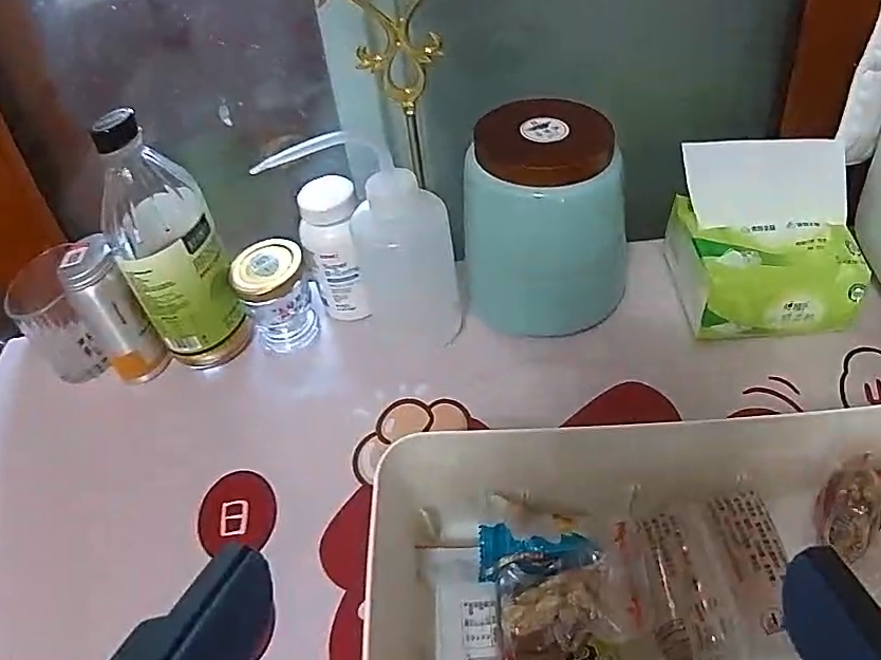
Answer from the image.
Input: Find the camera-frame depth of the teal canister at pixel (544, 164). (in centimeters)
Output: ~35.6 cm
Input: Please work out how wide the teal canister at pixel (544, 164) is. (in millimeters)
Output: ~97 mm
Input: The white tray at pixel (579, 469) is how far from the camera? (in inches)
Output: ~12.6 in
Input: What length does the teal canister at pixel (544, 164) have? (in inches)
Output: ~6.2 in
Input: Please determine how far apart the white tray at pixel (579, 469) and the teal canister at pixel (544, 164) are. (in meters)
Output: ~0.171 m
